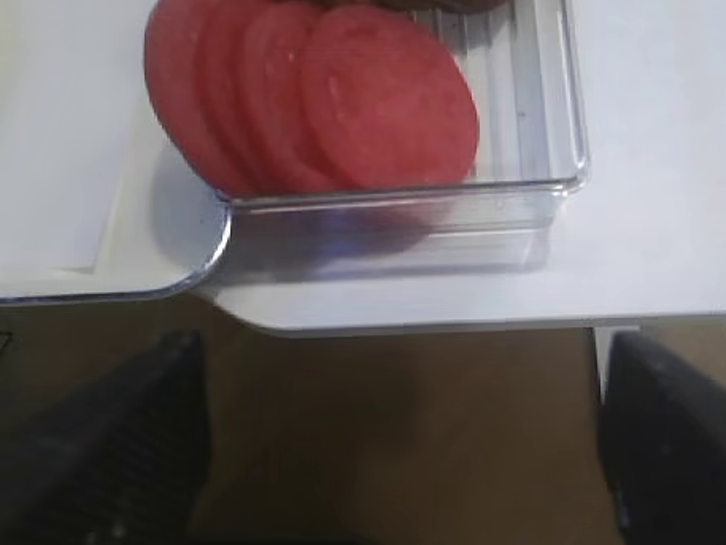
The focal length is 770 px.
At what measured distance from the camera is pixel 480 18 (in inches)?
13.10

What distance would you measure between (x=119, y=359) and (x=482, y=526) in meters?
0.560

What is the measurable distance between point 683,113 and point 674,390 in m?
0.249

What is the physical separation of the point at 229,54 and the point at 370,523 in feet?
2.925

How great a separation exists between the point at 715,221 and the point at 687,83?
0.062 metres

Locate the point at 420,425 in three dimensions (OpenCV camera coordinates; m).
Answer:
(0.080, 0.211, 1.084)

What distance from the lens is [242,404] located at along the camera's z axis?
112.9cm

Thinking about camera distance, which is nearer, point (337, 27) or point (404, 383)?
point (337, 27)

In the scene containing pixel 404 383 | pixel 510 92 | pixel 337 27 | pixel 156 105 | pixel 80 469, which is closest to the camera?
pixel 80 469

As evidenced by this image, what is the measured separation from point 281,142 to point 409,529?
2.884 ft

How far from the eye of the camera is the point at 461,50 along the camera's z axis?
33.0 centimetres

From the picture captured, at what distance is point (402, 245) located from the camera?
311mm

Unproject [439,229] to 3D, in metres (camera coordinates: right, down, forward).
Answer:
(0.031, -0.017, 0.309)

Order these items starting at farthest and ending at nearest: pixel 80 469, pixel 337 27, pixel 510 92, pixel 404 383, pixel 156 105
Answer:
1. pixel 404 383
2. pixel 510 92
3. pixel 337 27
4. pixel 156 105
5. pixel 80 469

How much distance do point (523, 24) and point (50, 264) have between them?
0.222 metres

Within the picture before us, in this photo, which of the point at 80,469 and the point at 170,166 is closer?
the point at 80,469

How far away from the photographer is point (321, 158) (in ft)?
0.892

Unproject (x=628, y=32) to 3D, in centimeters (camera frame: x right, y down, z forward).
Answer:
(11.4, -10.3, 32.5)

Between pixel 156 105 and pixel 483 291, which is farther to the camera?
pixel 483 291

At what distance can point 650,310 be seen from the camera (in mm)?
292

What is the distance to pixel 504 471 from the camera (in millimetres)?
1057

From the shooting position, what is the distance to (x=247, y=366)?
3.746ft

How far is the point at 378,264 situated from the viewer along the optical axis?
0.310 m
